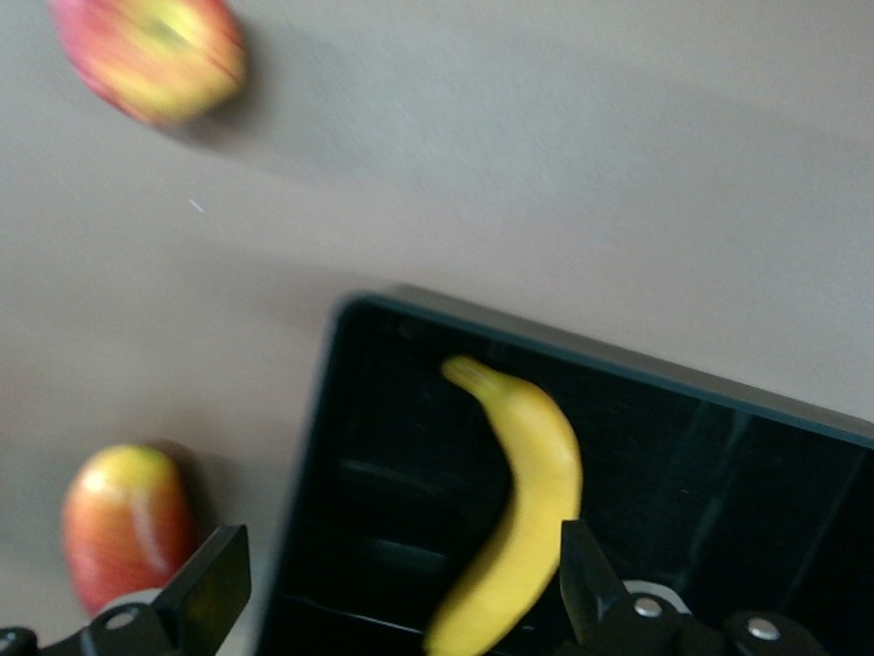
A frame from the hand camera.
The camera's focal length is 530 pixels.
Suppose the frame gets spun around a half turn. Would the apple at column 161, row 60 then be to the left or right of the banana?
right
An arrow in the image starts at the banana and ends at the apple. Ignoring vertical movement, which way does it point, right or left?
left
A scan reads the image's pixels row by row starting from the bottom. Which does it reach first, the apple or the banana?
the banana
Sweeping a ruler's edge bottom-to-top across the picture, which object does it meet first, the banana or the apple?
the banana
